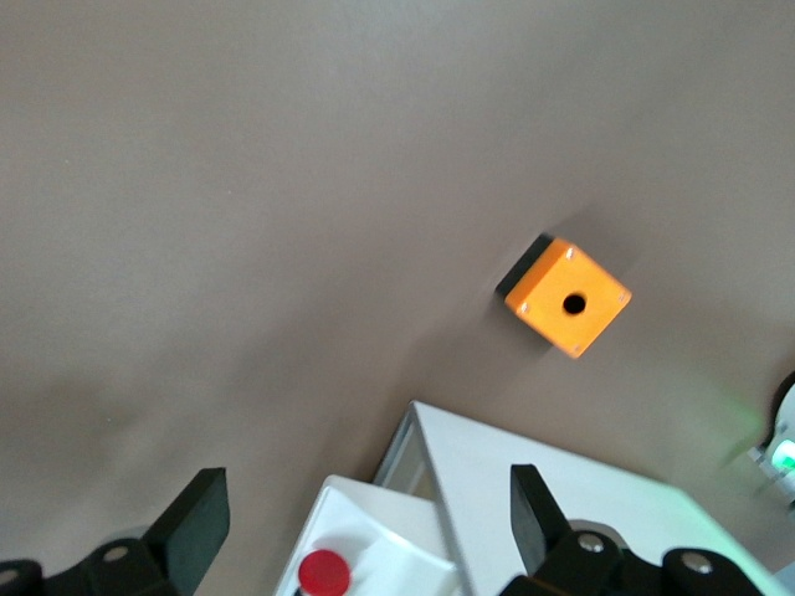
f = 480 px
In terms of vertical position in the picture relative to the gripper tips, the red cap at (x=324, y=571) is further down.
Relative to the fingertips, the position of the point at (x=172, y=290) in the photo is higher.
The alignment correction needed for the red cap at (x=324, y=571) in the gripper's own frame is 4.1 cm to the left and 15.2 cm down.
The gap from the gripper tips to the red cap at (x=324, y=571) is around 22.3 cm.
